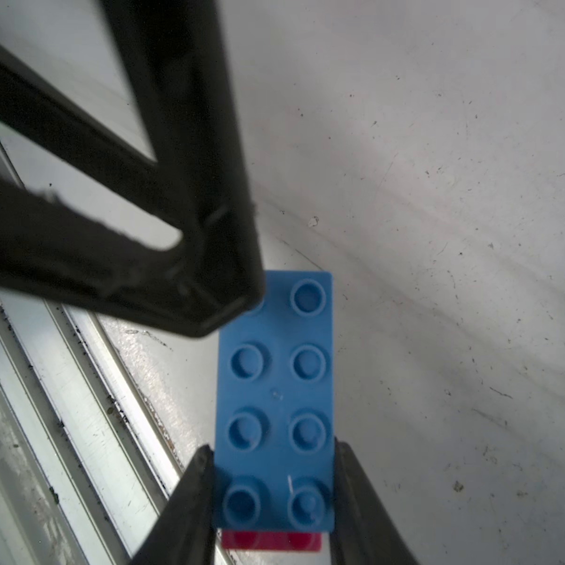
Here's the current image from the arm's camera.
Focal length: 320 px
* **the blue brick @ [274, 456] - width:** 31mm
